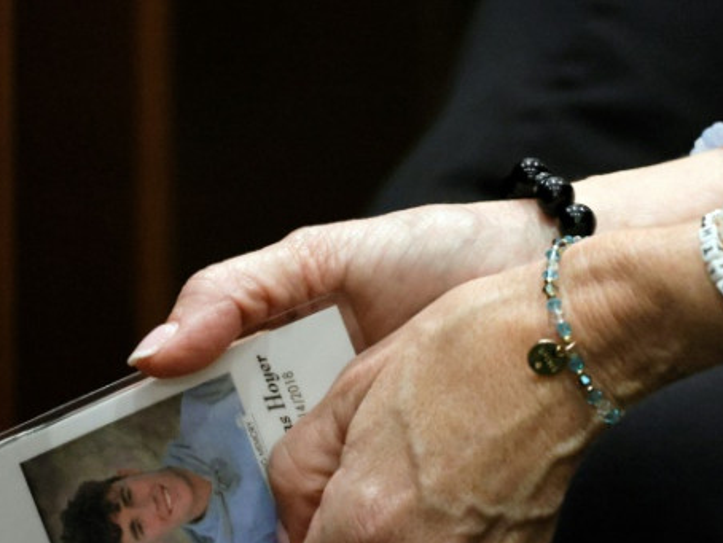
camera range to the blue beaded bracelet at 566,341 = 48.6 centimeters.
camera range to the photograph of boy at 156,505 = 53.0 centimeters.
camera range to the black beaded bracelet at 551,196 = 55.2 centimeters.
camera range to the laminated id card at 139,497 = 52.9 centimeters.
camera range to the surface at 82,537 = 52.4 centimeters.
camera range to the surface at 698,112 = 61.6 centimeters.
